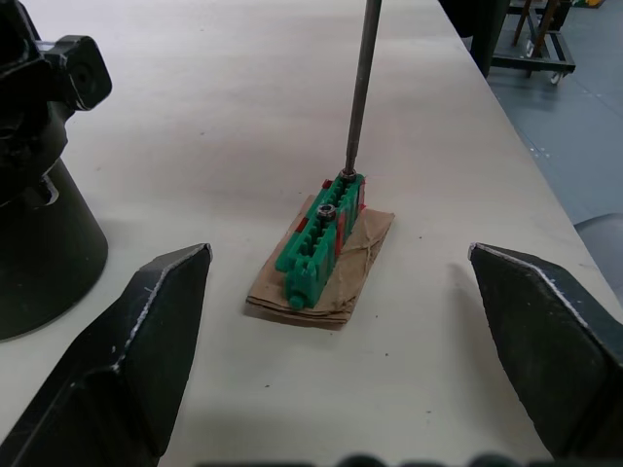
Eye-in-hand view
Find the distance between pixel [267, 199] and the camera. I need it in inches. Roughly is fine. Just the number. 5
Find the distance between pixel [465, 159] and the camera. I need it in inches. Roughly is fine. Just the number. 6
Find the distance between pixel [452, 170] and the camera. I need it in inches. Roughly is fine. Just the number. 6
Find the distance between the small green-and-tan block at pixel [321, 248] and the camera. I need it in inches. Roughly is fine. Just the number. 4
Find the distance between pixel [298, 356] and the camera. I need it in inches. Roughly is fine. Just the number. 4
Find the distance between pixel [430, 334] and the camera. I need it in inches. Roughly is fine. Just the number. 4
